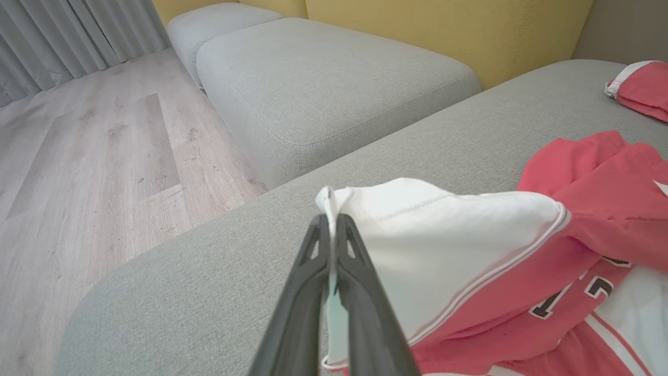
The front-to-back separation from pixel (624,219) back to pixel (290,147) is 37.2 centimeters.
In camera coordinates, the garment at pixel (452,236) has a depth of 12.1 centimeters.
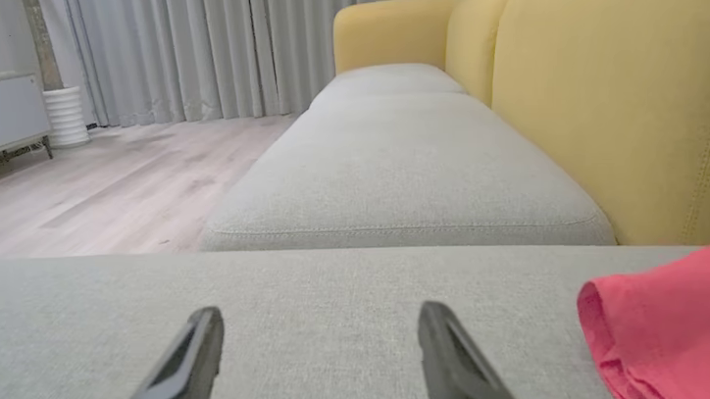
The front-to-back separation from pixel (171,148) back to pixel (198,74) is 85.6 centimeters.
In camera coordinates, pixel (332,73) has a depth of 367.0 centimeters.
